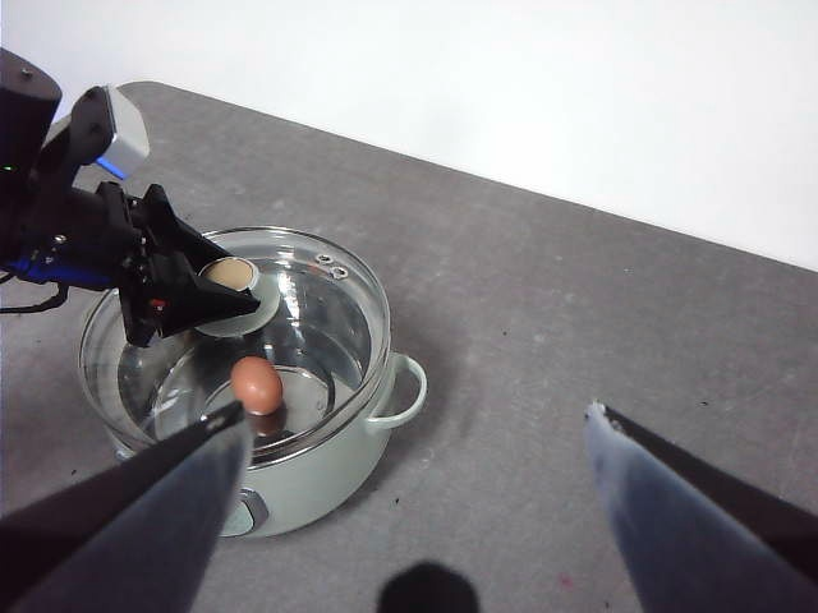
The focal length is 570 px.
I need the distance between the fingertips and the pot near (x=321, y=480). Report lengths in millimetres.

345

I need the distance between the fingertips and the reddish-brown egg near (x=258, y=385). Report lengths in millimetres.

399

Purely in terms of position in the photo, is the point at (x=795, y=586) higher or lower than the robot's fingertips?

lower

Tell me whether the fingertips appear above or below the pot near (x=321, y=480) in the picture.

above

